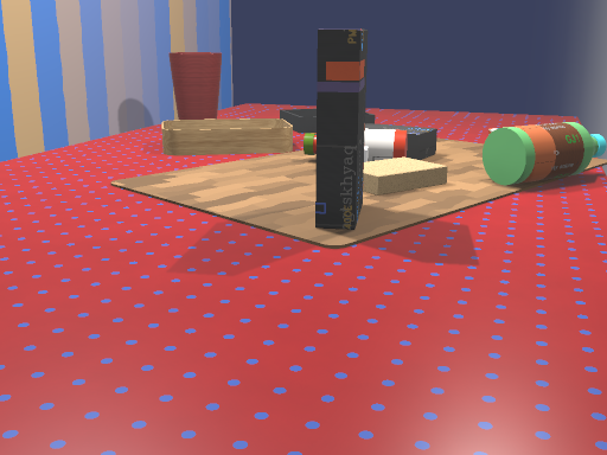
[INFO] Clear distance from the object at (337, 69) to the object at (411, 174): 4.6 cm
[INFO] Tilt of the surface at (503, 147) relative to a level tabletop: 90°
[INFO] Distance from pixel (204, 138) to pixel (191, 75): 21.2 cm
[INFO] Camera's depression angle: 16°
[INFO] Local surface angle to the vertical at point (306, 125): 0°
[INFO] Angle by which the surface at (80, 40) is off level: 90°
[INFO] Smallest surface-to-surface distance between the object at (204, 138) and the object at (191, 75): 7.8 cm
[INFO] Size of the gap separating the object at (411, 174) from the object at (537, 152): 5.3 cm
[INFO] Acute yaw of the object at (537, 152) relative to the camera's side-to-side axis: 31°
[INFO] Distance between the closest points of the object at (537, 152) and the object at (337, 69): 20.0 cm
